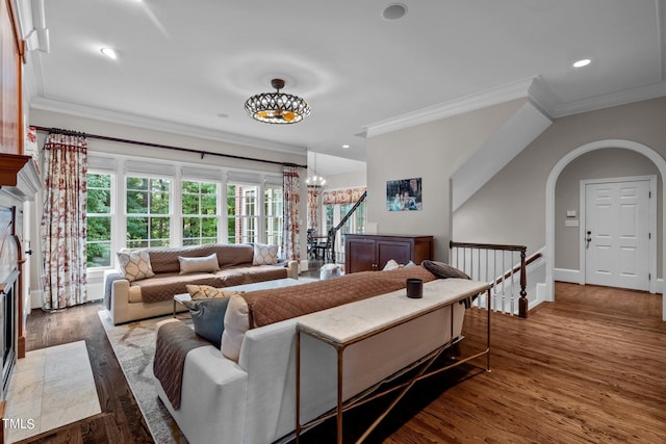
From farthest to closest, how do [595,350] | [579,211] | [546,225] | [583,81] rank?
[579,211]
[546,225]
[583,81]
[595,350]

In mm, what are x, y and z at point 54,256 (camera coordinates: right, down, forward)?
(-3763, 464, 4234)

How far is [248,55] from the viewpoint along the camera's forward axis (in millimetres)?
3111

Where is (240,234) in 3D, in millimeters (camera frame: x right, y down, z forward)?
(-1879, 255, 6391)

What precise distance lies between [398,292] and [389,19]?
2.18 meters

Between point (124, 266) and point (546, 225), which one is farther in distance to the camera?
point (546, 225)

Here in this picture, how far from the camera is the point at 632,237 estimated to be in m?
5.24

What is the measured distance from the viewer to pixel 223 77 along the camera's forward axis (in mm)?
3584

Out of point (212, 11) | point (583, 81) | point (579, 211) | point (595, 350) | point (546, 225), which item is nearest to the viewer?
point (212, 11)

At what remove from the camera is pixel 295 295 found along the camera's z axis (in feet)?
5.89

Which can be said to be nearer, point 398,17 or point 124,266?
point 398,17

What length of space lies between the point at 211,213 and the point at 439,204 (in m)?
4.11

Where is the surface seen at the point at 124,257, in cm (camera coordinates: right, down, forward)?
(-275, 47, 412)

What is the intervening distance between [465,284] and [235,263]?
3.89 meters

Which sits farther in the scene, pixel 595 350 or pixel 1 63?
pixel 595 350

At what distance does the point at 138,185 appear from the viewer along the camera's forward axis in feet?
16.9

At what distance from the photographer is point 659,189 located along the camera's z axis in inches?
194

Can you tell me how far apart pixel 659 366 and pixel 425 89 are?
3534 mm

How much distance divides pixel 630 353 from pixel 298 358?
3228 mm

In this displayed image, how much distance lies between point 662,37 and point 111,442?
5.26m

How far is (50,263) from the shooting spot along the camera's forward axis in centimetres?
421

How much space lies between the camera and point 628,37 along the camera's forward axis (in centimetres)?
284

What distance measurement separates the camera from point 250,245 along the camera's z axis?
5625mm
